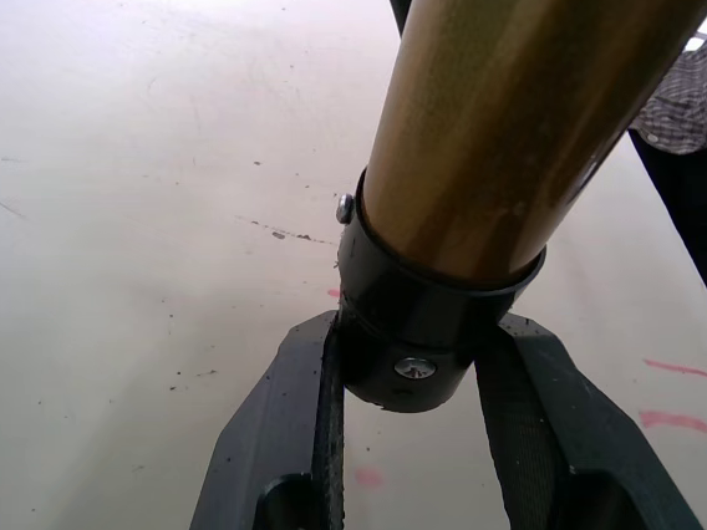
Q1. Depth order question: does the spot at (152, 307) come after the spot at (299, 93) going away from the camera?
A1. No

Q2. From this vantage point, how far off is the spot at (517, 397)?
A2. 3 inches

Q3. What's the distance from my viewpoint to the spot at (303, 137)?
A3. 7 inches

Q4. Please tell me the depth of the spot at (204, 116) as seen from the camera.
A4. 7 inches

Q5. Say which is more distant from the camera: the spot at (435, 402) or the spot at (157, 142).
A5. The spot at (157, 142)

